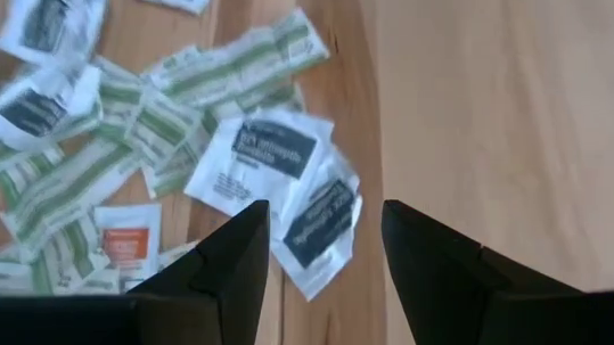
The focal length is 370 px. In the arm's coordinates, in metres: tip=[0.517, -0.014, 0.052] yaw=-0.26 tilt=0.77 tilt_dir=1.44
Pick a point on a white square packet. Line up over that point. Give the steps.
White square packet: pixel (267, 162)
Spot straight below the gripper: (335, 239)
Error right in the picture ~ -0.030 m
Error up in the picture ~ 0.035 m
Picture right, in the arm's axes = (cos(yaw), sin(yaw)) = (cos(-0.26), sin(-0.26)) = (0.966, -0.257)
Picture up, in the arm's axes = (-sin(yaw), cos(yaw)) = (0.257, 0.966)
Move = error right * picture right + error up * picture up = -0.030 * (0.966, -0.257) + 0.035 * (0.257, 0.966) = (-0.020, 0.042) m
Goal = tip + move = (0.517, -0.014) + (-0.020, 0.042) = (0.497, 0.028) m
Length of the move = sqrt((-0.020)**2 + 0.042**2) = 0.047 m
Lined up before the move (within 0.02 m)? 0.047 >= 0.02, so no
